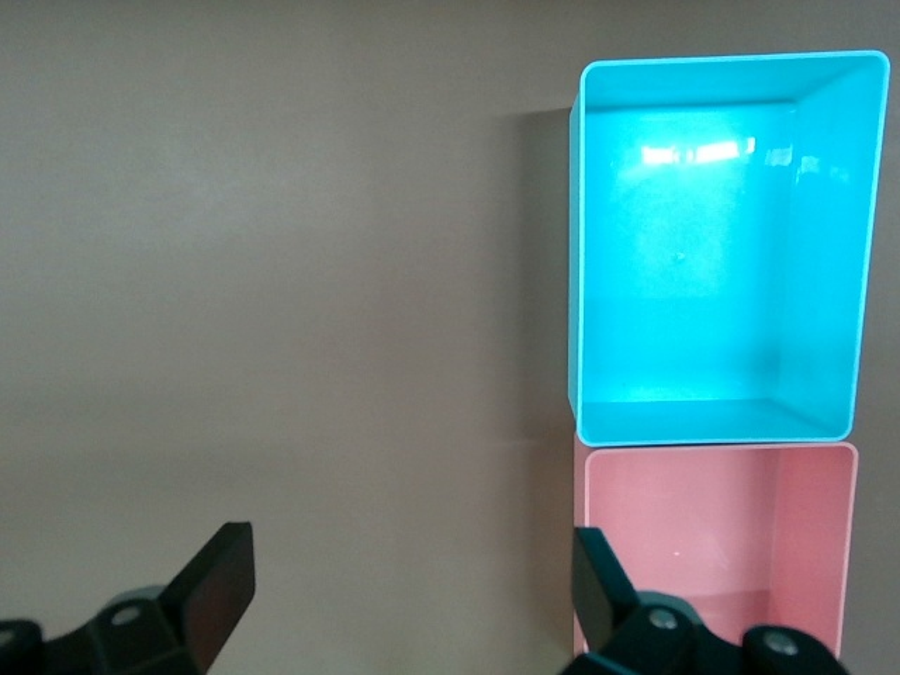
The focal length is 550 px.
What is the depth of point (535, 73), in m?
0.522
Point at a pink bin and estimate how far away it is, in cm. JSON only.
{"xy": [733, 528], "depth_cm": 59.4}
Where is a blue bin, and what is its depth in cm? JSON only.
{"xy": [726, 169], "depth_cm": 53.4}
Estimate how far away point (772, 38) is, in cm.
51.1
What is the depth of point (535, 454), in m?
0.586
